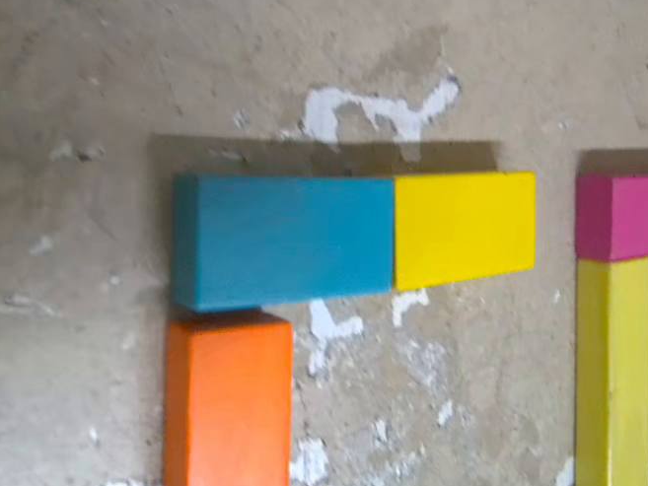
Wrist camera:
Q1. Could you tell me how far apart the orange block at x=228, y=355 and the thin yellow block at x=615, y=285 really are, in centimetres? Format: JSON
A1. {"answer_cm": 16.0}

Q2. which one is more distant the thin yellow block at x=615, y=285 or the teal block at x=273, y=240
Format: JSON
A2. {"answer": "thin yellow block"}

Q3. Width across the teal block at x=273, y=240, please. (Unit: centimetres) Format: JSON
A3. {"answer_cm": 2.9}

